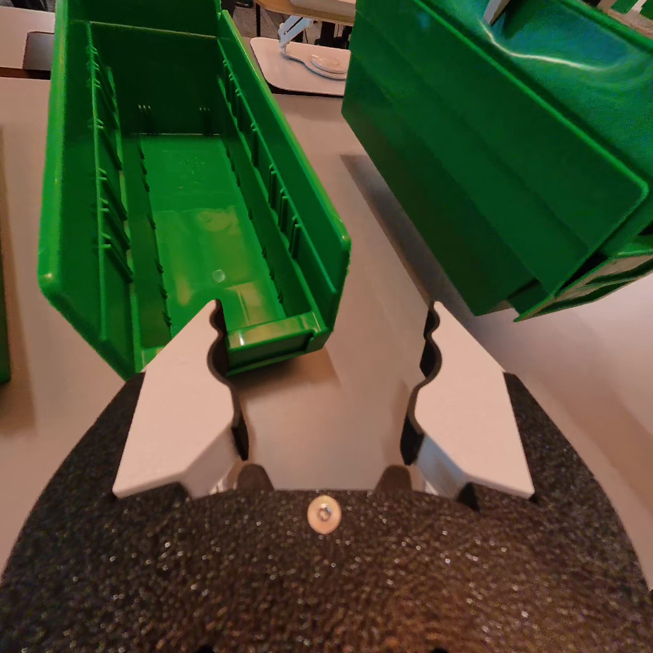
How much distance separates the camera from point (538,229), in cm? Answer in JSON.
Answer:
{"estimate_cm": 13.8}
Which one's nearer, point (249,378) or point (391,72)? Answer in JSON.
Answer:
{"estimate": "point (249,378)"}
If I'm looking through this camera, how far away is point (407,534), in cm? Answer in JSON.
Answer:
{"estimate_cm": 4.7}
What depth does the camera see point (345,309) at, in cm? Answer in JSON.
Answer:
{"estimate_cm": 22.3}
